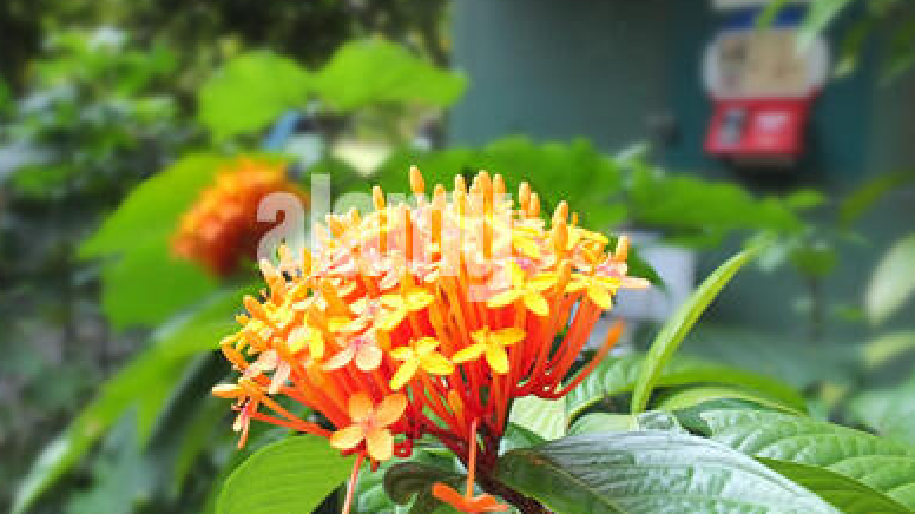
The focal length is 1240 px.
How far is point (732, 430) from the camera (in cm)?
32.9
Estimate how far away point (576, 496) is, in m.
0.293
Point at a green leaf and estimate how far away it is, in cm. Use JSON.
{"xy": [670, 489], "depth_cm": 29.0}
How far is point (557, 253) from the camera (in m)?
0.308
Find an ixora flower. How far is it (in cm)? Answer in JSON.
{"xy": [423, 324], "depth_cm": 30.4}
